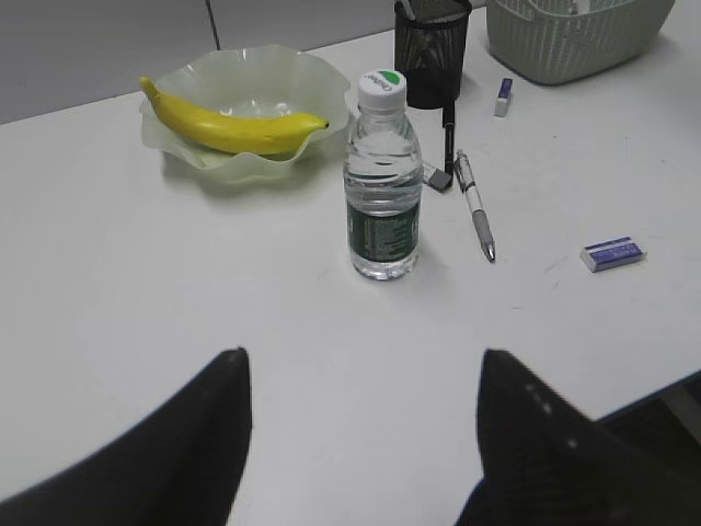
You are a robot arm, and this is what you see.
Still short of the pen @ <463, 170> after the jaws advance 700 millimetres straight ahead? nope
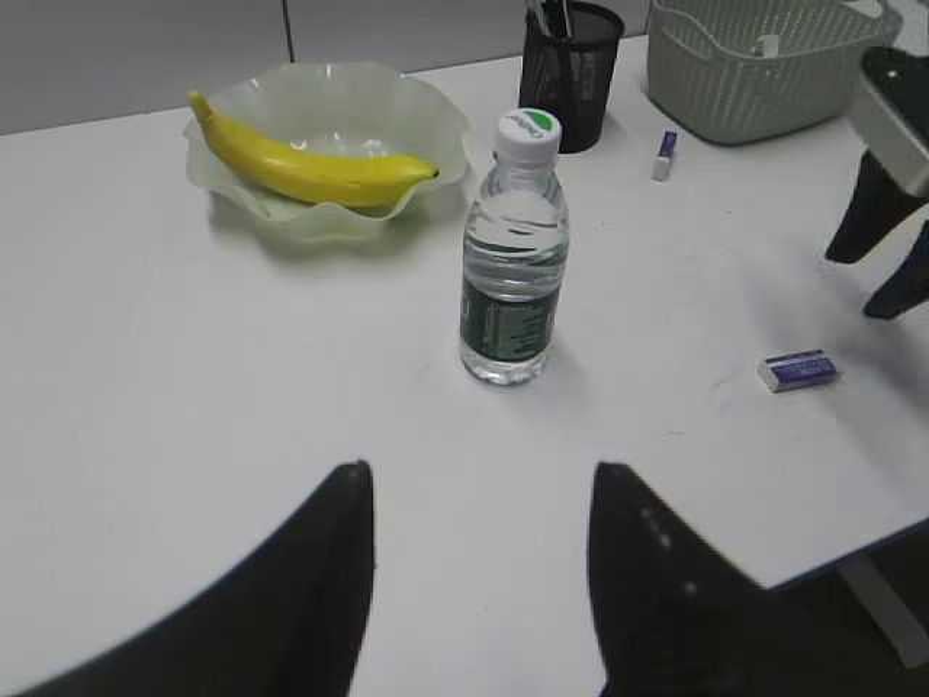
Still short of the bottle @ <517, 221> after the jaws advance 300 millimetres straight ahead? nope
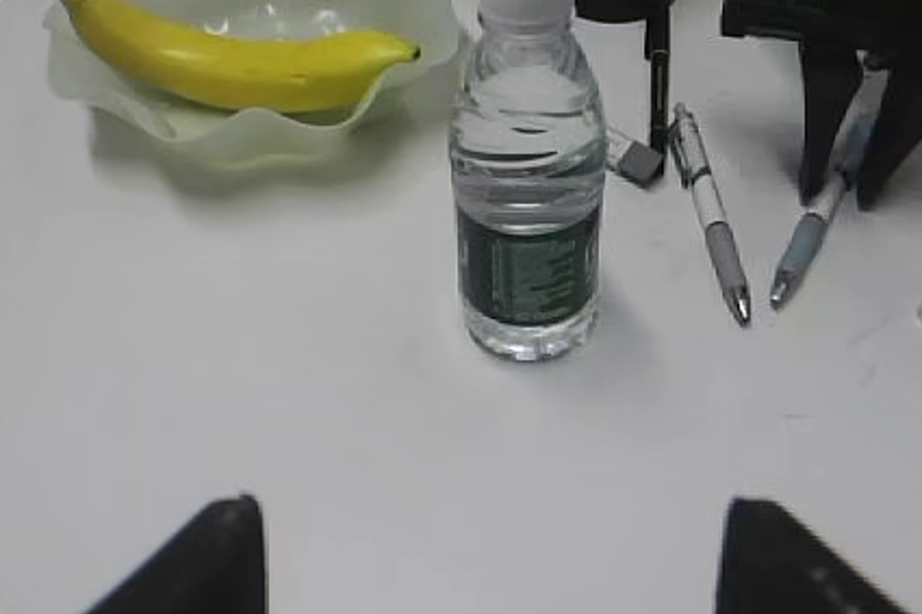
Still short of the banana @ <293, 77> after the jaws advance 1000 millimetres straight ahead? nope
